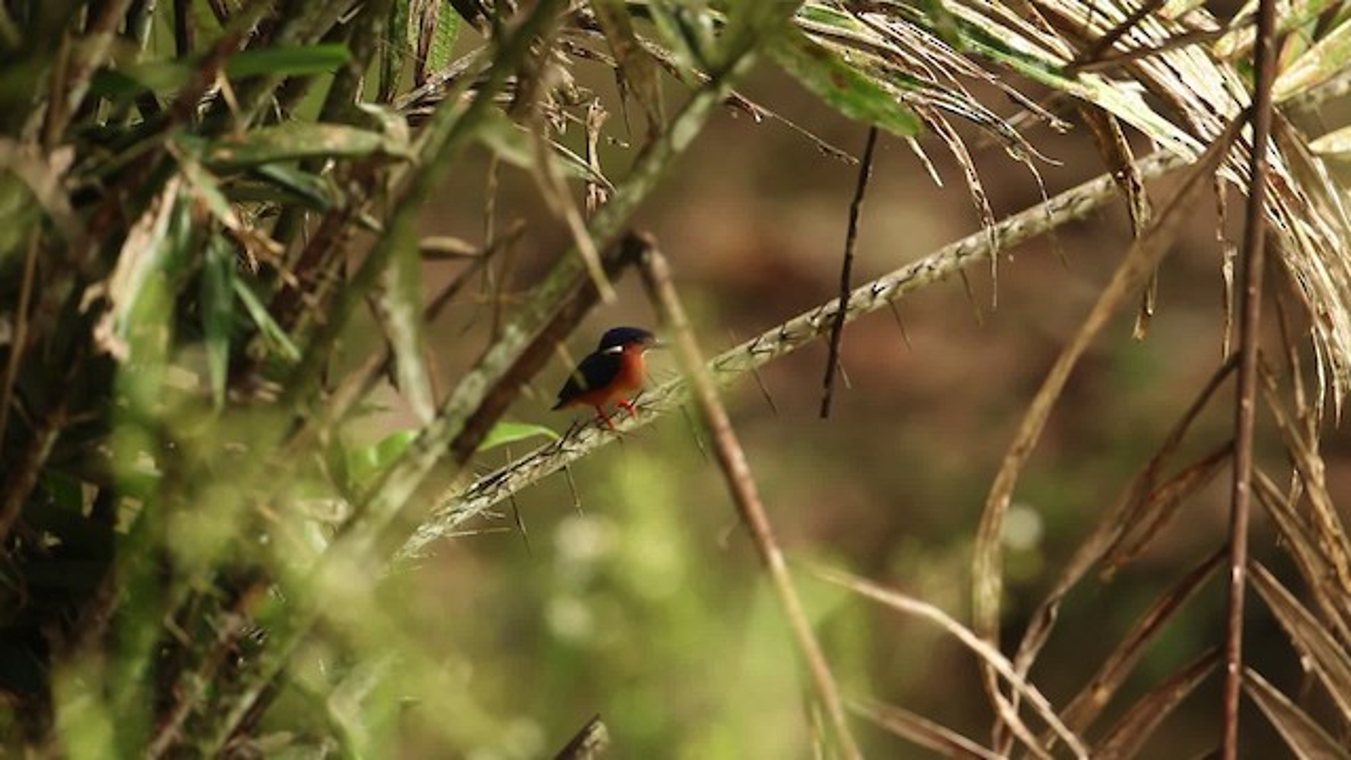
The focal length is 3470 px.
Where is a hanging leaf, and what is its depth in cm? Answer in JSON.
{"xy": [298, 144], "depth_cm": 254.1}
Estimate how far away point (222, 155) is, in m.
2.546
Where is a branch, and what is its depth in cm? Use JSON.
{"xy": [773, 349], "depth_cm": 319.9}
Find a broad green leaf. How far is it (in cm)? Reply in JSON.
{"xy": [233, 68], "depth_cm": 254.4}
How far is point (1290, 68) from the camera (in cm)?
337.6
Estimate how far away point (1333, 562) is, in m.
2.798
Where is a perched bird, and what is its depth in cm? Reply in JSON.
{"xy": [609, 372], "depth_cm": 385.4}
